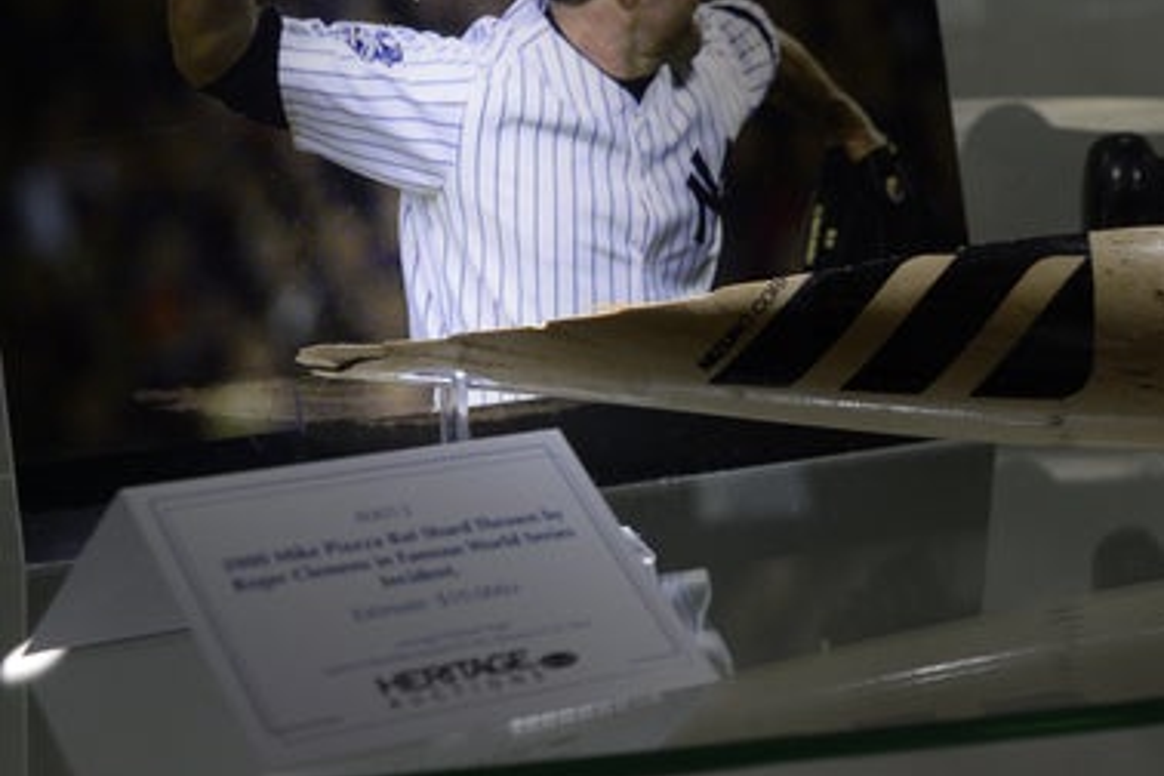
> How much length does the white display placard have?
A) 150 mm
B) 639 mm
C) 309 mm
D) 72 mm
A) 150 mm
